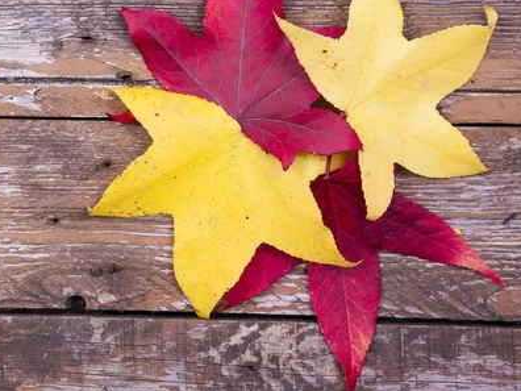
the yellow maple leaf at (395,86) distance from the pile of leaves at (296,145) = 5.6 centimetres.
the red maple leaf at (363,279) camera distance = 45.7 centimetres.
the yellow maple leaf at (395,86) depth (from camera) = 44.1 centimetres.
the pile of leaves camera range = 43.2 centimetres.
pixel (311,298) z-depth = 47.2 centimetres.
